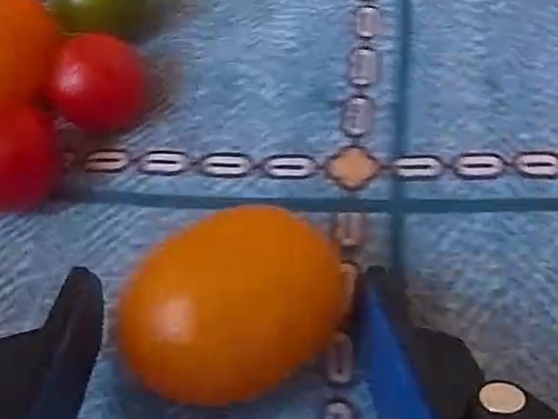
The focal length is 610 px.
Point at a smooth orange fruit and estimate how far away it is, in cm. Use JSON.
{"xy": [237, 301], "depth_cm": 10.3}
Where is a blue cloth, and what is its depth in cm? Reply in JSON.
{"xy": [508, 13], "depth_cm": 17.6}
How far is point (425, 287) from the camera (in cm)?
12.7
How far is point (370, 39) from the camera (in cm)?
17.6
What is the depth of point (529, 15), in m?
0.174
